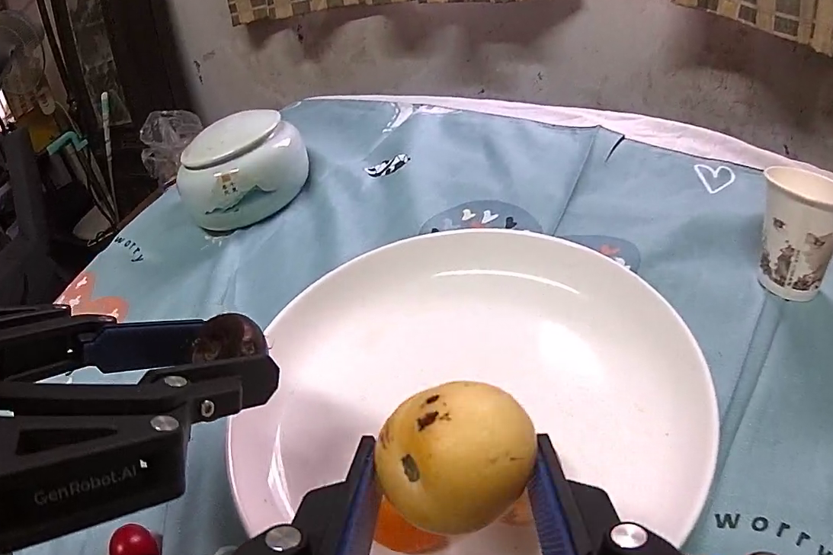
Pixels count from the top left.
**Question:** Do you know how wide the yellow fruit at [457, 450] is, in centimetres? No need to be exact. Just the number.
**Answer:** 4

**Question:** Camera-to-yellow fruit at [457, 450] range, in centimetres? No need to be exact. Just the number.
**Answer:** 9

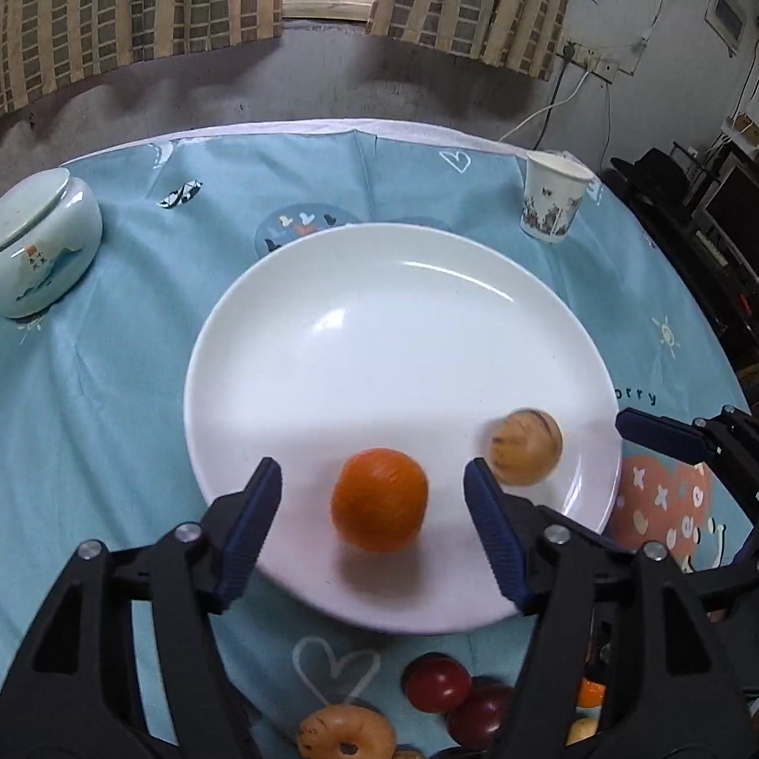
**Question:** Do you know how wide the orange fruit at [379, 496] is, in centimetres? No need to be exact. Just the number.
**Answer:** 4

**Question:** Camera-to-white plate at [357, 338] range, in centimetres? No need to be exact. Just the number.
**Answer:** 22

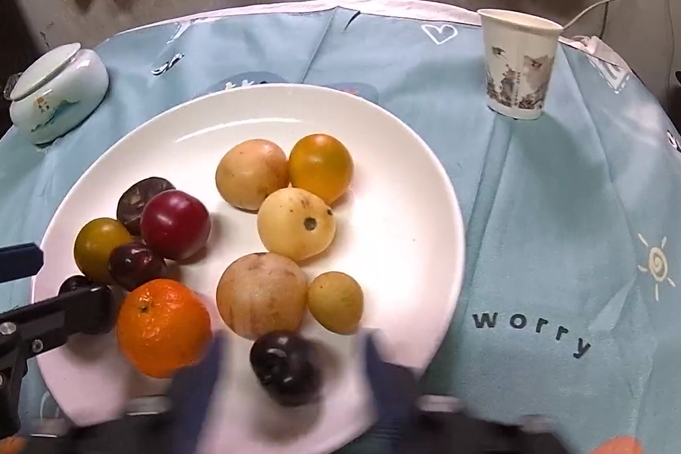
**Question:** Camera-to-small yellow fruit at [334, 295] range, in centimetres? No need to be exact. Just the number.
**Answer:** 15

